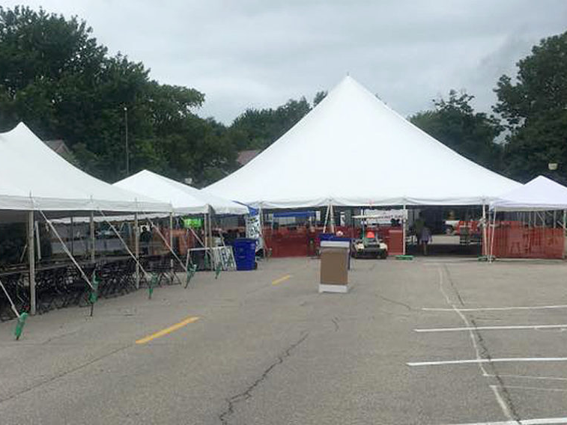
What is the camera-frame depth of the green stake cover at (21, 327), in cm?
1026.6
